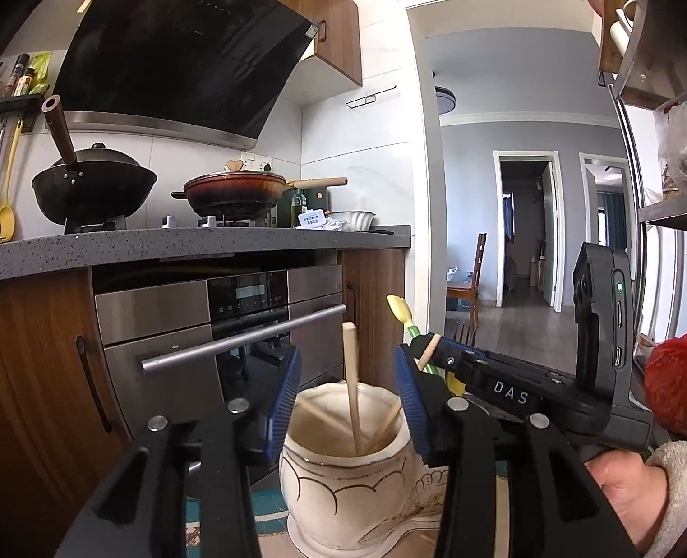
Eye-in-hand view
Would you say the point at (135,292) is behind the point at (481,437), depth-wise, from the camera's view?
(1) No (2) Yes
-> (2)
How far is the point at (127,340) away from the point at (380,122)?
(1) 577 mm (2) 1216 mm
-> (2)
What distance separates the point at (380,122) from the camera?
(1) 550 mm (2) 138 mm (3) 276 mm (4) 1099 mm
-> (4)
